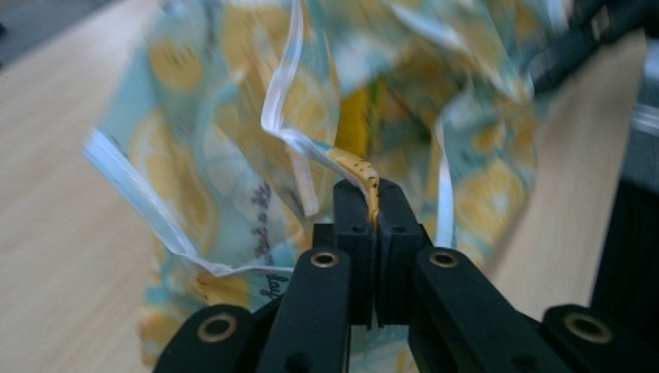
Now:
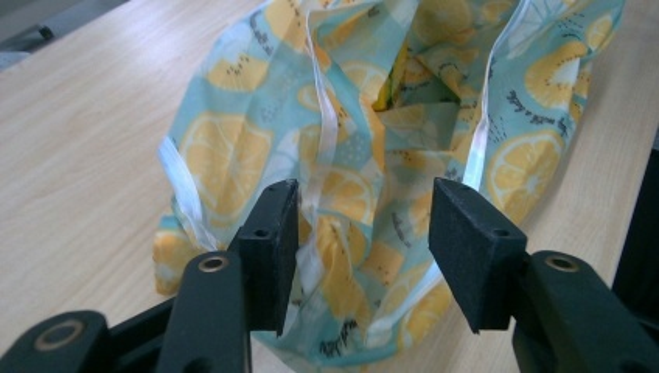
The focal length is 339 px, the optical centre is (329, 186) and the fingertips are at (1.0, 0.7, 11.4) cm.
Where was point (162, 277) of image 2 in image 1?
[147, 351]
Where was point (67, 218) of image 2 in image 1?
[37, 276]
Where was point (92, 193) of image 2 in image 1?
[63, 246]
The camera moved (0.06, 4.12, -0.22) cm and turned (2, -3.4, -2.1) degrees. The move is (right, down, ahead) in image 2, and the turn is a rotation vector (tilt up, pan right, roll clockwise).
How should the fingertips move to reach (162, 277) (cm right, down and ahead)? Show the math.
In image 1: (147, 351)
Lens distortion: small
With the camera's turn undone = (147, 351) rotated by (-2, 3.4, 2.1) degrees = (163, 354)
Disparity in y = 354 - 277 = 77 px
Pixels from centre = 354 - 186 = 168 px
Depth = (focal length · move down - pixels from centre · move ahead) / disparity = (339 · 4.12 - 168 · (-0.22)) / 77 = (1396.68 - (-36.96)) / 77 = 1433.64 / 77 = 18.6 cm
Right of the camera = (x - centre x) · depth / focal length = (162 - 329) · 18.6 / 339 = -9.2 cm
Down from the camera = (y - centre y) · depth / focal length = (277 - 186) · 18.6 / 339 = 5.0 cm
From the fingertips = (right, down, depth) - fingertips = (-9.2, 5.0, 18.6) - (1.0, 0.7, 11.4) = (-10.2, 4.3, 7.2) cm
Between the fingers? no
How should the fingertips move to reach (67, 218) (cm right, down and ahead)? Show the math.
In image 1: (37, 276)
Lens distortion: small
With the camera's turn undone = (37, 276) rotated by (-2, 3.4, 2.1) degrees = (65, 274)
Disparity in y = 274 - 218 = 56 px
Pixels from centre = 274 - 186 = 88 px
Depth = (focal length · move down - pixels from centre · move ahead) / disparity = (339 · 4.12 - 88 · (-0.22)) / 56 = (1396.68 - (-19.36)) / 56 = 1416.04 / 56 = 25.3 cm
Right of the camera ≈ -19.8 cm
Down from the camera ≈ 2.4 cm
From the fingertips = (right, down, depth) - fingertips = (-19.8, 2.4, 25.3) - (1.0, 0.7, 11.4) = (-20.8, 1.7, 13.9) cm
Between the fingers? no
